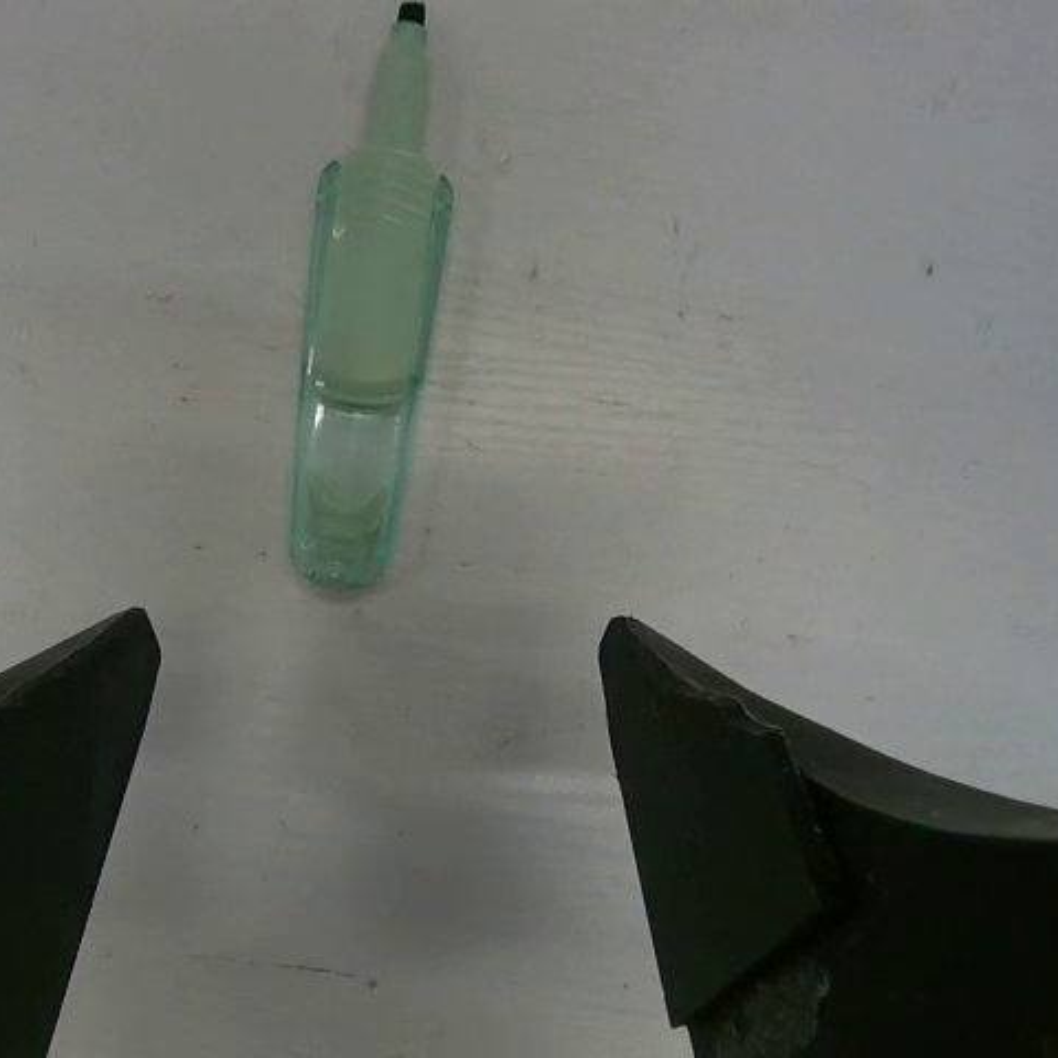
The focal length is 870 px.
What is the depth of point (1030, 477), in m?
0.180
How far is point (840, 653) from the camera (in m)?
0.184
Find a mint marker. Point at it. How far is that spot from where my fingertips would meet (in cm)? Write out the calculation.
Where the fingertips would meet: pixel (376, 638), depth ~ 14.9 cm
Mint marker: pixel (364, 331), depth ~ 16.9 cm
Ahead = object depth - fingertip depth = 16.9 - 14.9 = 2.0 cm
Right of the fingertips ~ -0.3 cm
Down from the fingertips ~ -5.8 cm
Total distance = sqrt(ahead**2 + right**2 + down**2) = sqrt(2.0**2 + (-0.3)**2 + (-5.8)**2) = 6.1 cm
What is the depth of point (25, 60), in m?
0.176
